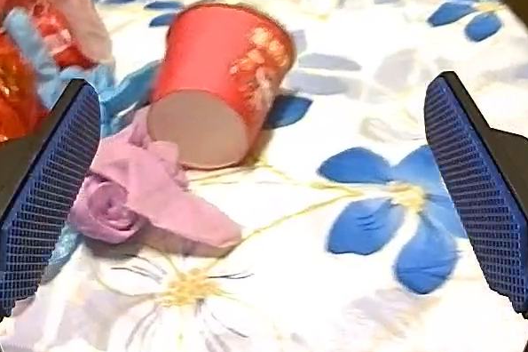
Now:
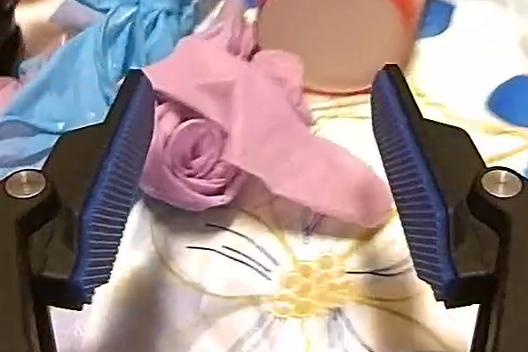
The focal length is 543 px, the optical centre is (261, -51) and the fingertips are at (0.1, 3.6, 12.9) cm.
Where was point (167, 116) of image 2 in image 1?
[89, 183]
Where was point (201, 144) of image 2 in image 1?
[113, 199]
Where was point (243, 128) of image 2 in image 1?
[135, 187]
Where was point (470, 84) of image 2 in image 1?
[309, 156]
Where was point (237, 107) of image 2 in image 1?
[131, 174]
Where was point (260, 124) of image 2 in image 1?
[147, 185]
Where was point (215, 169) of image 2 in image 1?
[122, 214]
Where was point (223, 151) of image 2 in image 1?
[125, 202]
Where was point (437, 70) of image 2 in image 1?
[285, 149]
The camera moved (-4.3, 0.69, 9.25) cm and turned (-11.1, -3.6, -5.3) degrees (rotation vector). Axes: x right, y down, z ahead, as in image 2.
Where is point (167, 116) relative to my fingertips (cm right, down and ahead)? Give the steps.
Same point in image 1: (89, 183)
Lens distortion: too large to triangulate
Estimated depth: about 14.3 cm
Right of the camera: about -2.6 cm
Down from the camera: about 4.6 cm
From the fingertips = (right, down, depth) - fingertips = (-2.6, 4.6, 14.3) - (0.1, 3.6, 12.9) = (-2.7, 1.0, 1.4) cm
Would closing now pinch that exact spot? maybe
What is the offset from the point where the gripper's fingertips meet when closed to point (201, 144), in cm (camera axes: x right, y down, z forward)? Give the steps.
Same point in image 1: (113, 199)
Lens distortion: too large to triangulate
Estimated depth: about 14.1 cm
Right of the camera: about -1.6 cm
Down from the camera: about 5.3 cm
From the fingertips = (right, down, depth) - fingertips = (-1.6, 5.3, 14.1) - (0.1, 3.6, 12.9) = (-1.7, 1.7, 1.2) cm
Would closing now pinch that exact spot? no
